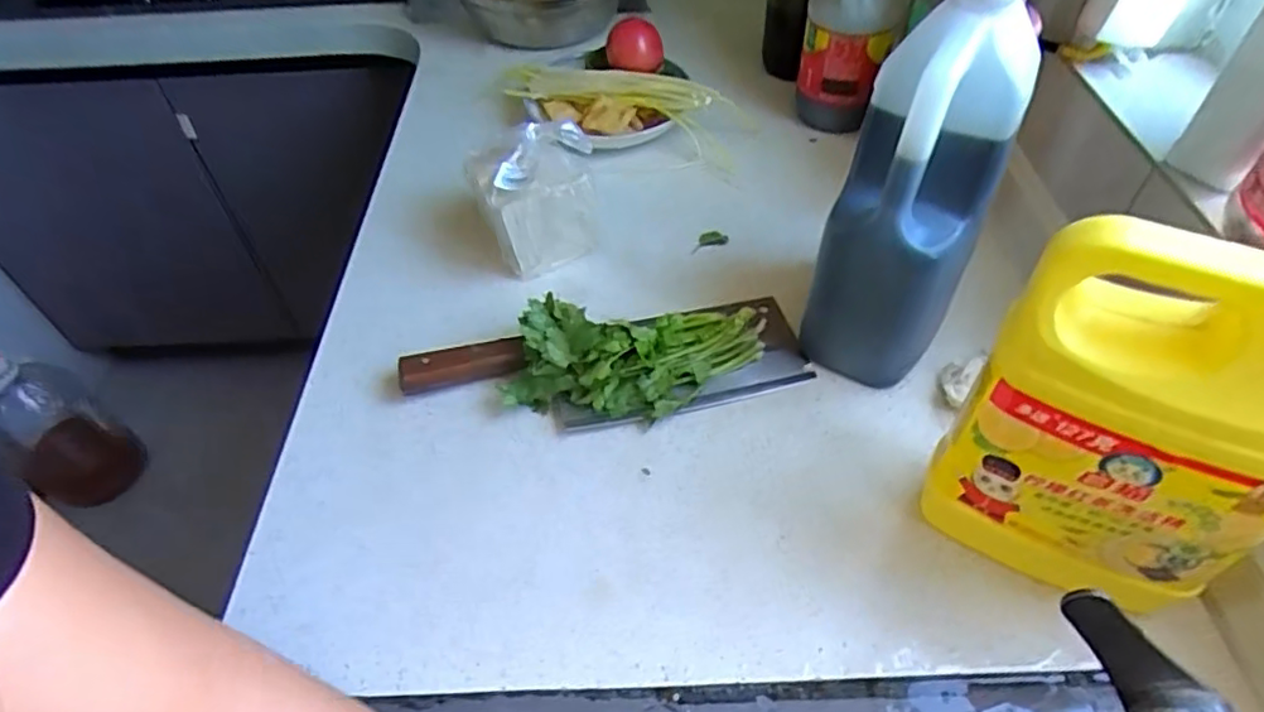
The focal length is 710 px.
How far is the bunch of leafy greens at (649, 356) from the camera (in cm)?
50.9
